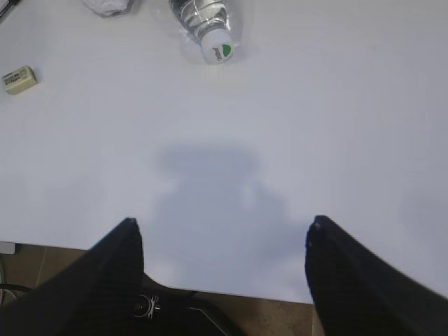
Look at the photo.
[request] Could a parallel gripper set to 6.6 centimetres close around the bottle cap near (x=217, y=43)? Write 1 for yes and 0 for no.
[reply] 1
